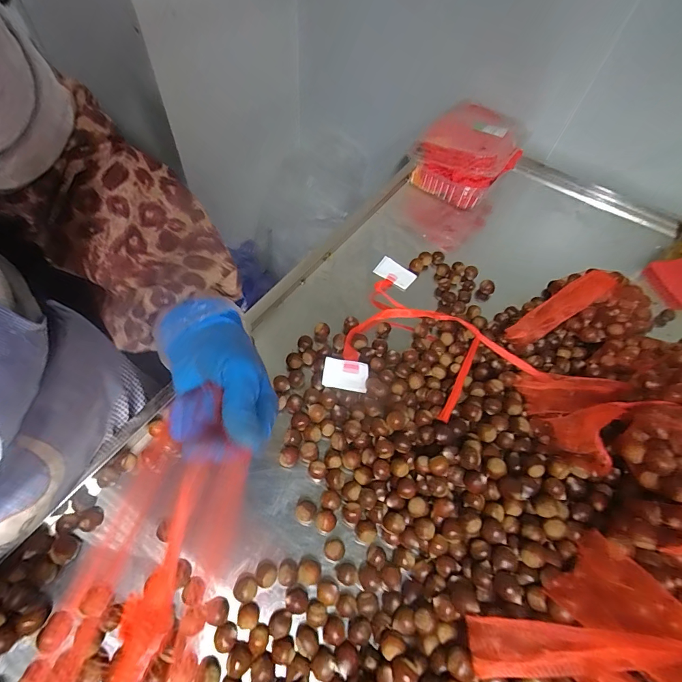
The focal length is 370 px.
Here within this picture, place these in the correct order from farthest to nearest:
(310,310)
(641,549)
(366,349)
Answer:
1. (310,310)
2. (366,349)
3. (641,549)

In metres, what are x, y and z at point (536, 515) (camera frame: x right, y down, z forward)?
(0.204, 0.182, 0.390)

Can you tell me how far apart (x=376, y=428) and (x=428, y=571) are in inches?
6.12

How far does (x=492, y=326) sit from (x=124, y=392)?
50.8 cm

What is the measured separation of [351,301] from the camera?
0.60 m

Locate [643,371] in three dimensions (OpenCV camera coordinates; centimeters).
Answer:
(37.4, 3.7, 46.2)

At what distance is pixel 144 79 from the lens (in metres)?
0.66

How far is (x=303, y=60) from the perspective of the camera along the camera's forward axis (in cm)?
86.8

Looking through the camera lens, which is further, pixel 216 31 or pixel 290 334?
pixel 216 31

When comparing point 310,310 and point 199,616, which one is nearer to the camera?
point 199,616

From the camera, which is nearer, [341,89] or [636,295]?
[636,295]

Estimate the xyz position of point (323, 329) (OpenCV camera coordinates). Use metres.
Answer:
(-0.025, -0.017, 0.543)

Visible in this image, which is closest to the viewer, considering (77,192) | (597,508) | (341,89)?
(77,192)

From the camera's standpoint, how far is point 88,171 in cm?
27.6

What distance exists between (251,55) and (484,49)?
71.4cm

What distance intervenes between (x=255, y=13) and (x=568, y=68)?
2.487ft

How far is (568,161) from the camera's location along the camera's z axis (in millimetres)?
860

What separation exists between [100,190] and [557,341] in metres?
0.59

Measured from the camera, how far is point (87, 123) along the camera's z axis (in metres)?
0.27

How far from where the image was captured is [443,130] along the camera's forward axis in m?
0.72

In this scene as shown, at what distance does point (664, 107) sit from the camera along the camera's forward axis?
0.69 m

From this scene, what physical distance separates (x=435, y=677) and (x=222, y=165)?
1.24 meters

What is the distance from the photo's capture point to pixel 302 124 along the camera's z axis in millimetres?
1027
